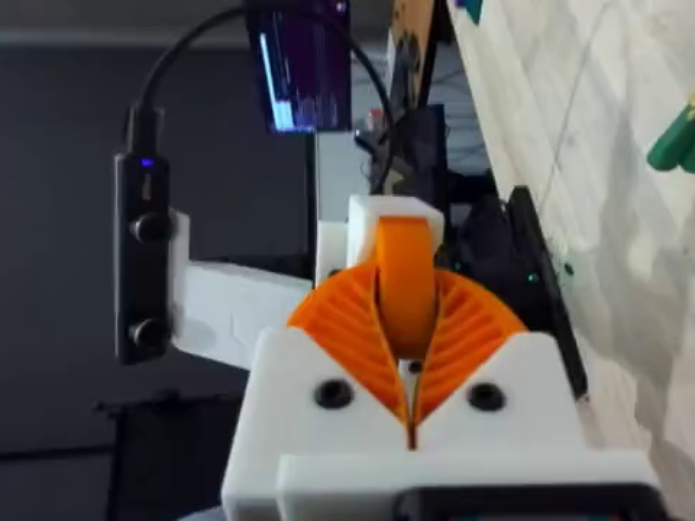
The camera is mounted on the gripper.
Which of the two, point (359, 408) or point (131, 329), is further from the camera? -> point (131, 329)
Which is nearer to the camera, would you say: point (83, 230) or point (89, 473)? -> point (89, 473)
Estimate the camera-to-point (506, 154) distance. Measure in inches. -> 21.6 inches
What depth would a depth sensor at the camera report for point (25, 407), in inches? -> 93.3 inches
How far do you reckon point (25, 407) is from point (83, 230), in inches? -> 32.5 inches
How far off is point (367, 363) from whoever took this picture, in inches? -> 6.2 inches
